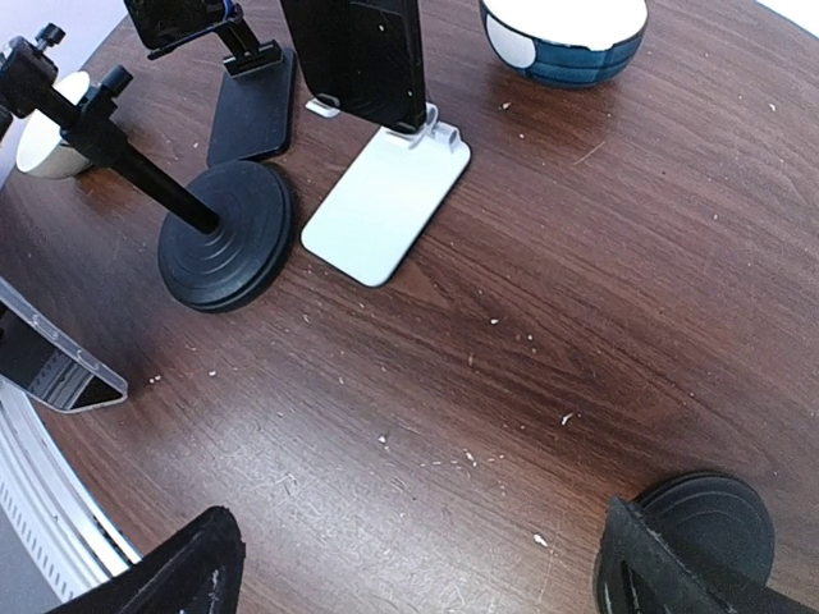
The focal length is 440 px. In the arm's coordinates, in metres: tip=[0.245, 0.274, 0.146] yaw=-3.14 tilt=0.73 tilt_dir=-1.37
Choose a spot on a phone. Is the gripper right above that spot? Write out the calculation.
Phone: pixel (360, 51)
Going straight down, the gripper lands at: (466, 478)
Gap right in the image ~ -0.025 m
Gap up in the image ~ 0.172 m
Image right, in the arm's axes = (cos(yaw), sin(yaw)) = (cos(-3.14), sin(-3.14)) = (-1.000, -0.002)
Image up, in the arm's axes = (-sin(yaw), cos(yaw)) = (0.002, -1.000)
Move = gap right * image right + gap up * image up = -0.025 * (-1.000, -0.002) + 0.172 * (0.002, -1.000) = (0.025, -0.172) m
Target = tip + move = (0.245, 0.274) + (0.025, -0.172) = (0.270, 0.102) m
Length of the move = sqrt(0.025**2 + (-0.172)**2) = 0.174 m
Lined up (within 0.02 m)? 0.174 >= 0.02, so no
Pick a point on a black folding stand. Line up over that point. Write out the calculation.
Black folding stand: pixel (254, 108)
Going straight down, the gripper lands at: (466, 478)
Gap right in the image ~ -0.152 m
Gap up in the image ~ 0.267 m
Image right, in the arm's axes = (cos(yaw), sin(yaw)) = (cos(-3.14), sin(-3.14)) = (-1.000, -0.002)
Image up, in the arm's axes = (-sin(yaw), cos(yaw)) = (0.002, -1.000)
Move = gap right * image right + gap up * image up = -0.152 * (-1.000, -0.002) + 0.267 * (0.002, -1.000) = (0.153, -0.267) m
Target = tip + move = (0.245, 0.274) + (0.153, -0.267) = (0.398, 0.007) m
Length of the move = sqrt(0.153**2 + (-0.267)**2) = 0.308 m
Lined up before the move (within 0.02 m)? 0.308 >= 0.02, so no
